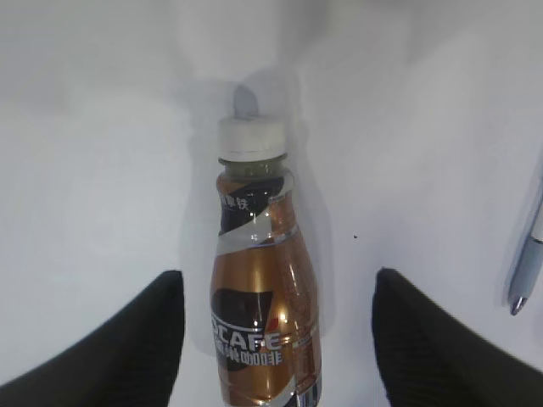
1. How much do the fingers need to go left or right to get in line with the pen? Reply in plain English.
It's 159mm right.
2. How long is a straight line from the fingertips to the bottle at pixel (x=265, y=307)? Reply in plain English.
Around 83mm to the bottle.
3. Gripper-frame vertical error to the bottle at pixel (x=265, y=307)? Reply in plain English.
It's 51mm down.
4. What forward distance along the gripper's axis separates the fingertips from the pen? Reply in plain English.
129mm along the approach axis.
